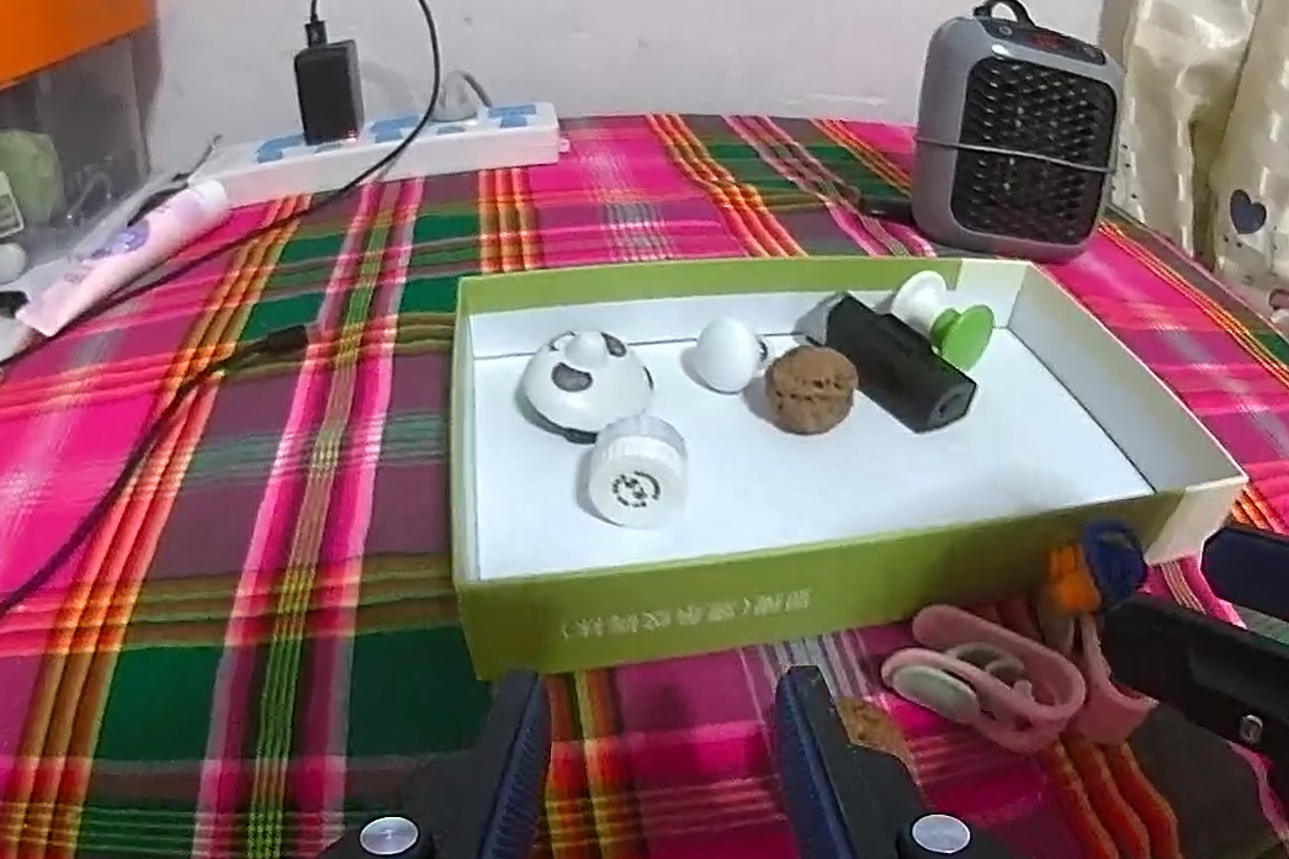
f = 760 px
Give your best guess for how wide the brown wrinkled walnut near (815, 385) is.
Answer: 3.0 cm
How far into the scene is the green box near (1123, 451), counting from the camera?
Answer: 25.4 cm
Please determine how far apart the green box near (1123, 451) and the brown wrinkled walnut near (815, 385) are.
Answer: 13.1 cm
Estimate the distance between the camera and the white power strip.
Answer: 43.8 cm
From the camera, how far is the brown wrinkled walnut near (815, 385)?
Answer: 23.8 cm
